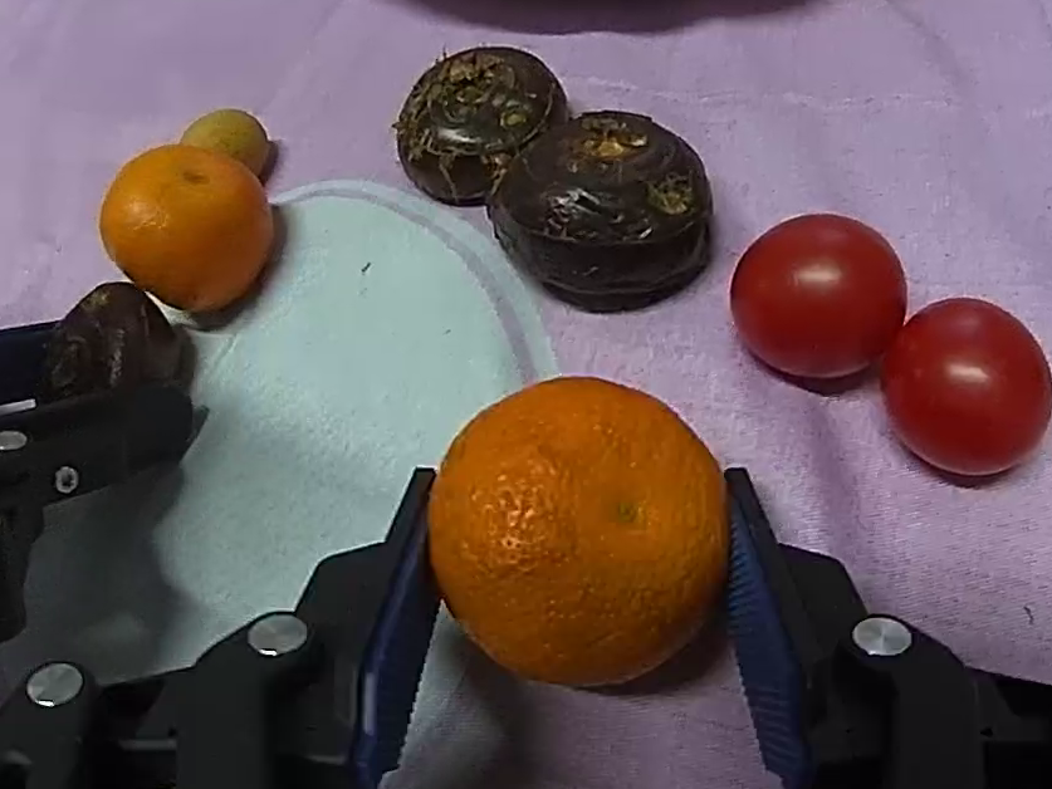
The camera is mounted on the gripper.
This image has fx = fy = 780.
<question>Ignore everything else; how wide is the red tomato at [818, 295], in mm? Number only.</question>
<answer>31</answer>
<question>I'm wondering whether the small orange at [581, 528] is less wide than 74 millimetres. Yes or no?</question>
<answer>yes</answer>
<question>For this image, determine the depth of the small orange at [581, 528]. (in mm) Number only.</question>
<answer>93</answer>
